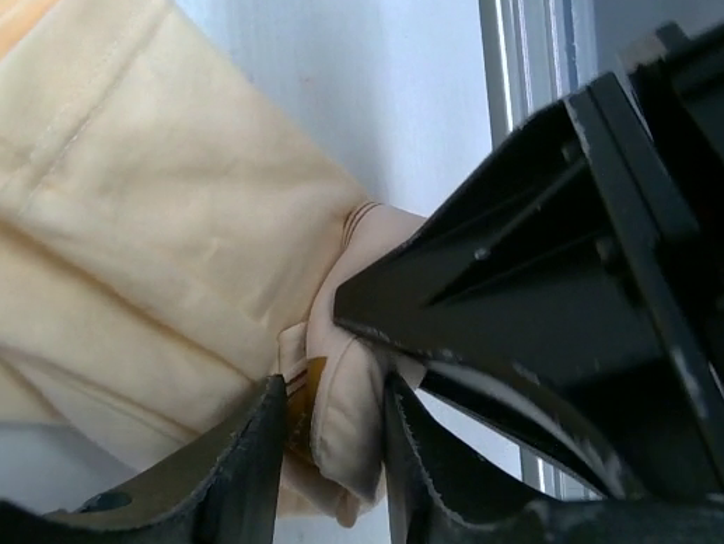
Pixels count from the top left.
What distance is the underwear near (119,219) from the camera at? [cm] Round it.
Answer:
Close to 13 centimeters.
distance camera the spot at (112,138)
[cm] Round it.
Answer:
Approximately 13 centimeters.
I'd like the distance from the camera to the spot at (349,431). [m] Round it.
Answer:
Estimated at 0.13 meters.
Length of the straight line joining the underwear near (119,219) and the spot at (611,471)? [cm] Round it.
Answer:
roughly 12 centimeters
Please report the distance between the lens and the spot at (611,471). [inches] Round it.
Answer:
Somewhere near 3 inches.
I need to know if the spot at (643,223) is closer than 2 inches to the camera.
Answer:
No.
